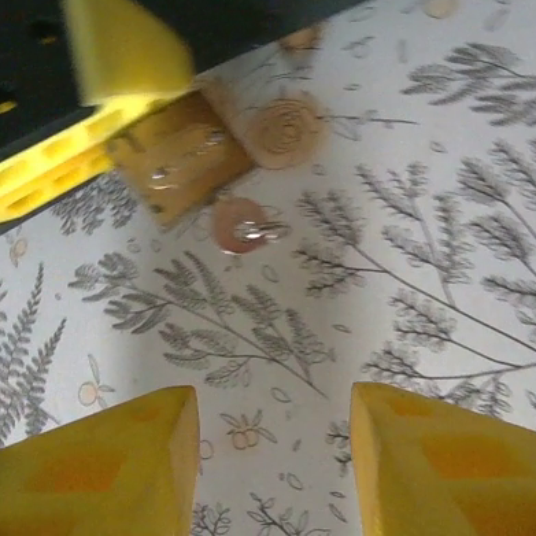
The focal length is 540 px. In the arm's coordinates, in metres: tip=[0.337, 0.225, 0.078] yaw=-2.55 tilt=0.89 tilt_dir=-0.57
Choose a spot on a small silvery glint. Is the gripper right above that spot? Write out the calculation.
Small silvery glint: pixel (261, 228)
Spot straight below the gripper: (375, 406)
Offset right in the picture ≈ -0.033 m
Offset up in the picture ≈ 0.056 m
Picture right, in the arm's axes = (cos(yaw), sin(yaw)) = (cos(-2.55), sin(-2.55)) = (-0.830, -0.558)
Picture up, in the arm's axes = (-sin(yaw), cos(yaw)) = (0.558, -0.830)
Move = offset right × picture right + offset up × picture up = -0.033 × (-0.830, -0.558) + 0.056 × (0.558, -0.830) = (0.059, -0.028) m
Target = tip + move = (0.337, 0.225) + (0.059, -0.028) = (0.396, 0.197) m
Distance to move = √(0.059² + (-0.028)²) = 0.065 m
Lined up (within 0.02 m)? 0.065 ≥ 0.02, so no
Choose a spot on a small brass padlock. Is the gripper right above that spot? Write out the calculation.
Small brass padlock: pixel (180, 159)
Spot straight below the gripper: (375, 406)
Offset right in the picture ≈ -0.028 m
Offset up in the picture ≈ 0.059 m
Picture right, in the arm's axes = (cos(yaw), sin(yaw)) = (cos(-2.55), sin(-2.55)) = (-0.830, -0.558)
Picture up, in the arm's axes = (-sin(yaw), cos(yaw)) = (0.558, -0.830)
Move = offset right × picture right + offset up × picture up = -0.028 × (-0.830, -0.558) + 0.059 × (0.558, -0.830) = (0.056, -0.033) m
Target = tip + move = (0.337, 0.225) + (0.056, -0.033) = (0.393, 0.192) m
Distance to move = √(0.056² + (-0.033)²) = 0.065 m
Lined up (within 0.02 m)? 0.065 ≥ 0.02, so no
